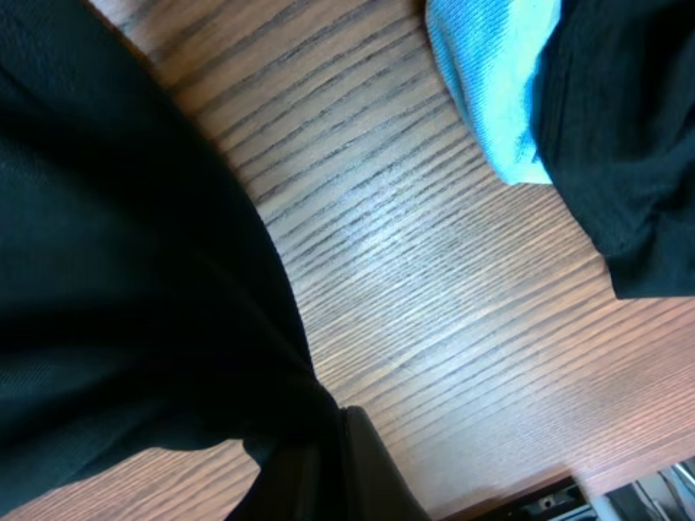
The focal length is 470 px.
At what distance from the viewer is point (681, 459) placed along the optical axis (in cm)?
34.3

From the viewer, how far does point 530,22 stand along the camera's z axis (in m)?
0.101

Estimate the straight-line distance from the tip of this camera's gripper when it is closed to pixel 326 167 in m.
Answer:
0.078

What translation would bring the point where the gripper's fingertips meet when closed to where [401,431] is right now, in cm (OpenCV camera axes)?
(3.2, 5.5, 15.2)

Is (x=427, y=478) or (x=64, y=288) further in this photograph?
(x=427, y=478)

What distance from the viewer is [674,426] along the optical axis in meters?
0.306

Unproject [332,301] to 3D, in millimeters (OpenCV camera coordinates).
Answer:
(-6, 16, 178)

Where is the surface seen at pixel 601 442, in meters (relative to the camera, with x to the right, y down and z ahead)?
(0.160, 0.115, 0.301)

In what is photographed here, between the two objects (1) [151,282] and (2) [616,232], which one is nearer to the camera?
(1) [151,282]

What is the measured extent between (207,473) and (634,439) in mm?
266

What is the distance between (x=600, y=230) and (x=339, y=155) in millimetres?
101

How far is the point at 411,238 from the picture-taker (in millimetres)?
166

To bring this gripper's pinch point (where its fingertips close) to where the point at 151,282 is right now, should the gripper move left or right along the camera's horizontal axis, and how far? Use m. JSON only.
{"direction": "left", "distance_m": 0.059}

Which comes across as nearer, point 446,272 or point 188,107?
point 188,107

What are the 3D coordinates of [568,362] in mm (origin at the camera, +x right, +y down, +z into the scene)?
(109, 51, 236)

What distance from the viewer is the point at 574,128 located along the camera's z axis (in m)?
0.121

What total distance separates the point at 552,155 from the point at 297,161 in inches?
2.79

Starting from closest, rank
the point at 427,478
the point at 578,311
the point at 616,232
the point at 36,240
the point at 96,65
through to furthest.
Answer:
1. the point at 96,65
2. the point at 36,240
3. the point at 616,232
4. the point at 578,311
5. the point at 427,478

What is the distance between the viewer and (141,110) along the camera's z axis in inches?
4.60

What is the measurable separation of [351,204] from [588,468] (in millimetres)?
283

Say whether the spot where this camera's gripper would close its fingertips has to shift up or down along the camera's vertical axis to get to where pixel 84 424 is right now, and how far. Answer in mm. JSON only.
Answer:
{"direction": "down", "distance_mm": 27}

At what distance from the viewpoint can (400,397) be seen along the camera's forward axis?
8.91 inches

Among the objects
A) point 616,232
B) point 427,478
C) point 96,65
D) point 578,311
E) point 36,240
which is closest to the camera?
point 96,65

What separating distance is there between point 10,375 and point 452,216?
159 mm

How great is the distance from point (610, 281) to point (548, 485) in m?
0.195

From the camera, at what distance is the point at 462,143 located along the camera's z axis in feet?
0.479

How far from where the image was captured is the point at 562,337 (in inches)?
8.73
